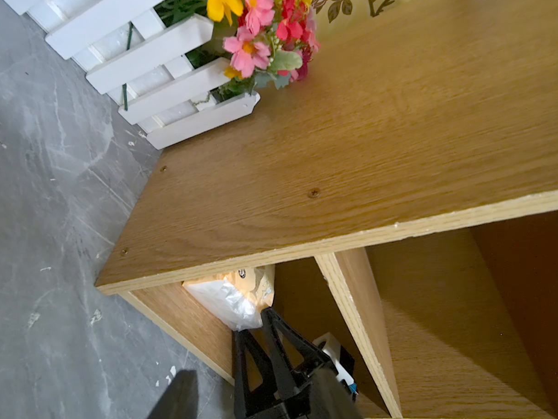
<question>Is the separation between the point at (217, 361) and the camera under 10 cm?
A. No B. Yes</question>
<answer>A. No</answer>
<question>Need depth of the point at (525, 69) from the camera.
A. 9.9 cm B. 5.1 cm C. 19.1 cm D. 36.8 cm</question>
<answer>C. 19.1 cm</answer>
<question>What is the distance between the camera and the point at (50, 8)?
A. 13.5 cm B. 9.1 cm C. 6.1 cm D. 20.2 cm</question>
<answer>D. 20.2 cm</answer>
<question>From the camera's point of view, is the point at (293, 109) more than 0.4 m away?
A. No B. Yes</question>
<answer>A. No</answer>
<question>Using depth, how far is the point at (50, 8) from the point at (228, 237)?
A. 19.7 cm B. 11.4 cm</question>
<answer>A. 19.7 cm</answer>
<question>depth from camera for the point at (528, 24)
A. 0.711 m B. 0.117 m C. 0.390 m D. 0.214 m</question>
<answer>D. 0.214 m</answer>
